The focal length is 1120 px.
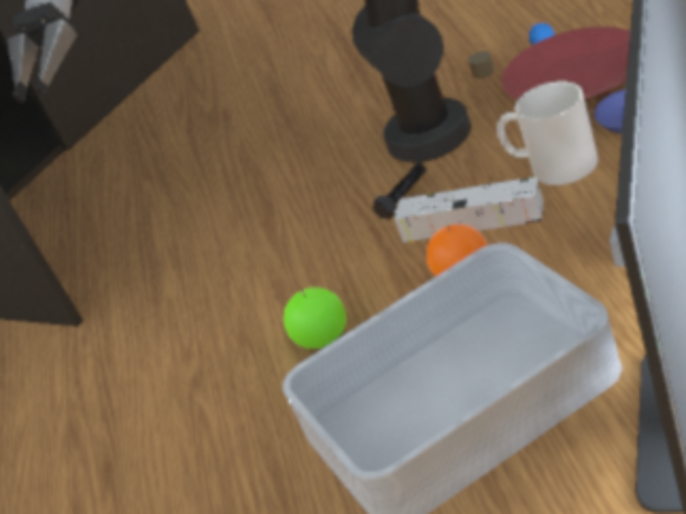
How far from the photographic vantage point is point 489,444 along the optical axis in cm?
112.7

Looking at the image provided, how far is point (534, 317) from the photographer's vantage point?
1.298 metres

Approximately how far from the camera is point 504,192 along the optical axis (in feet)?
4.753

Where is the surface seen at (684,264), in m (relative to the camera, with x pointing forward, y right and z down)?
(0.823, 0.252, 0.006)

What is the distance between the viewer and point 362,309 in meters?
1.425

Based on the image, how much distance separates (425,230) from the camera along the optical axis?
4.883ft

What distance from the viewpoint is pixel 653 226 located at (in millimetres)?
670

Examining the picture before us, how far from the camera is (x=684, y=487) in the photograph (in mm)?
704

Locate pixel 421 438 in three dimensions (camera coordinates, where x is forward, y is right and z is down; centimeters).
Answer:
(120.6, 8.5, 19.6)

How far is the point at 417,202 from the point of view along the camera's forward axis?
149.7 cm

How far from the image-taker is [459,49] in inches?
74.57
